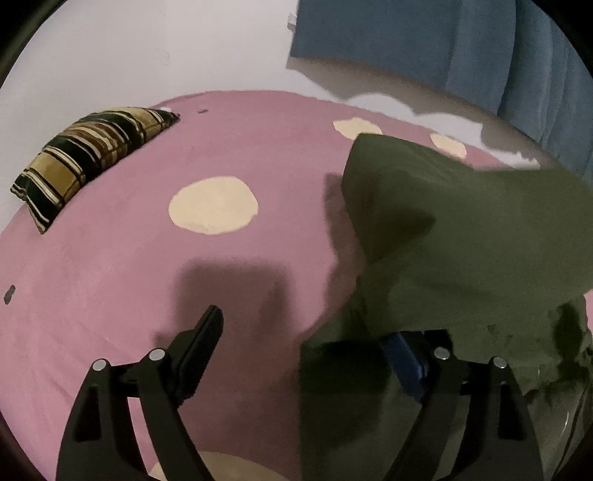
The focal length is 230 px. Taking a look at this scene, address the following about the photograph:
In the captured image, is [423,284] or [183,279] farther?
[183,279]

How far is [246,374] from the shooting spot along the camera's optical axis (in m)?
0.13

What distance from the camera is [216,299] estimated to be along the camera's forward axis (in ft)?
0.54

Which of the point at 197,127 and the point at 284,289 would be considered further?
the point at 197,127

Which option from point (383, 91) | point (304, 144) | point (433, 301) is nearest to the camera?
point (433, 301)

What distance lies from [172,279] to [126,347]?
0.239 ft

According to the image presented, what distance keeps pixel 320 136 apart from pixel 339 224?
0.23 meters

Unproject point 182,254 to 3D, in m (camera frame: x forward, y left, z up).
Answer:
(0.191, 0.107, -0.005)

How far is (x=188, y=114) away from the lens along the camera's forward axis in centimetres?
45.8

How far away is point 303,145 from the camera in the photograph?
0.35 m

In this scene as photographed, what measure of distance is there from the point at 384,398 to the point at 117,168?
19.39 inches

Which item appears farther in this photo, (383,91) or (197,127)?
(383,91)

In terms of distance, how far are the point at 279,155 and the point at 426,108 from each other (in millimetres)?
637

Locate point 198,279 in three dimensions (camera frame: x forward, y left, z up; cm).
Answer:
(17.5, 8.3, -2.5)

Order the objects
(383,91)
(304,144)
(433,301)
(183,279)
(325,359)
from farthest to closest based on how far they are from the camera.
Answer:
(383,91), (304,144), (183,279), (325,359), (433,301)

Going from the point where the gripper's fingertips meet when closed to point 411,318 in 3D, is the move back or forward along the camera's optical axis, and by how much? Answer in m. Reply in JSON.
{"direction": "back", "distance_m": 0.045}

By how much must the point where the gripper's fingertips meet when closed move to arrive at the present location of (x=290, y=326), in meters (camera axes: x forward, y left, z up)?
(0.025, 0.005, -0.020)

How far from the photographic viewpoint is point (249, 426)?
10.5cm

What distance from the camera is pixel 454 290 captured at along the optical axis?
83mm

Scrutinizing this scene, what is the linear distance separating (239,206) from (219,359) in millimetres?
162

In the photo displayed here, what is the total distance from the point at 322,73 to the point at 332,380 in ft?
2.75

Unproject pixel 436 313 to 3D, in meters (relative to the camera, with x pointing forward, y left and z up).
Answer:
(0.084, -0.061, -0.028)

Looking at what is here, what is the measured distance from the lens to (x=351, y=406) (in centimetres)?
11.0

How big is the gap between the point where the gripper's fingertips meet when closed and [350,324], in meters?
0.04

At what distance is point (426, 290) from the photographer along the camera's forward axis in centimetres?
8.8

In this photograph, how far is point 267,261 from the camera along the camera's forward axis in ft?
0.63

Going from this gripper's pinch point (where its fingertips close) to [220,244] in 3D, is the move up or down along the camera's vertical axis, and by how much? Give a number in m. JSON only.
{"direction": "up", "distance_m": 0.039}
